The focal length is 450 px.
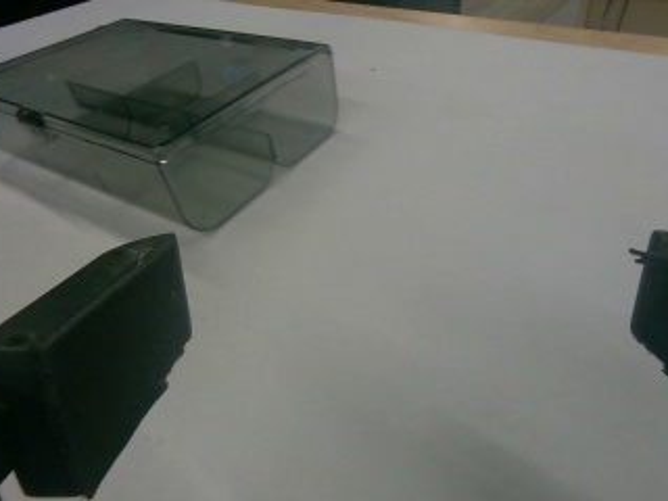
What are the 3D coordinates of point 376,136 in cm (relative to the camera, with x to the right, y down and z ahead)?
(2.6, -6.8, 26.8)

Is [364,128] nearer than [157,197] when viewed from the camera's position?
No

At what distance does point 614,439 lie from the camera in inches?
4.76

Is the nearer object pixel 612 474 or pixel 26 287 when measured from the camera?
pixel 612 474

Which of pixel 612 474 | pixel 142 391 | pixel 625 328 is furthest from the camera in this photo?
pixel 625 328

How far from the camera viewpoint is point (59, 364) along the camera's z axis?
0.193 ft

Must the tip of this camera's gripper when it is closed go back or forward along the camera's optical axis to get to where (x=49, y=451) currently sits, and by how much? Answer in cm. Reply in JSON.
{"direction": "back", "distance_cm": 5.1}

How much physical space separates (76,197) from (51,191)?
0.82 inches

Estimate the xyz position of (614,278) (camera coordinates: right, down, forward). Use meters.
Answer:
(0.108, 0.011, 0.163)

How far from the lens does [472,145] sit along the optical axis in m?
0.248

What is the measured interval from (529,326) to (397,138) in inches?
5.74

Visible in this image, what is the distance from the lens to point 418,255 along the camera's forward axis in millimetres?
189

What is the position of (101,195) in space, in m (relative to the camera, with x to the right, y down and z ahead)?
(-0.126, -0.030, 0.259)

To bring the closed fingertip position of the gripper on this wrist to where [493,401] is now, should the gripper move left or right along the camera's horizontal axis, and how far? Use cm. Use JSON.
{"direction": "right", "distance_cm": 3.0}

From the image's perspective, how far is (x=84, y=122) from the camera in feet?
0.706

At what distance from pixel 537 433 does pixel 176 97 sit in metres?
0.211

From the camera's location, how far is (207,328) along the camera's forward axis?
0.177 meters

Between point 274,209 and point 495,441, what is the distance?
5.81 inches

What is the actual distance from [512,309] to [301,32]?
364 mm

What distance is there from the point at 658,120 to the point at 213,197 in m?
0.245

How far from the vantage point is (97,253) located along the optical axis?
0.725 feet

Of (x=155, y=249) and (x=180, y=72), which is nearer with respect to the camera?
(x=155, y=249)

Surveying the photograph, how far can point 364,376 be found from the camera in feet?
0.494

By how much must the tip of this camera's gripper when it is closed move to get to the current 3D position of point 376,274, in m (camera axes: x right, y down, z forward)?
(-0.002, 0.001, 0.074)

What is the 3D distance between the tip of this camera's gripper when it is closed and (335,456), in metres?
0.059

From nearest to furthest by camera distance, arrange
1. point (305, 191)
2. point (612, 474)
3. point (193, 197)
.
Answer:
1. point (612, 474)
2. point (193, 197)
3. point (305, 191)

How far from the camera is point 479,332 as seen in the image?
6.14 inches
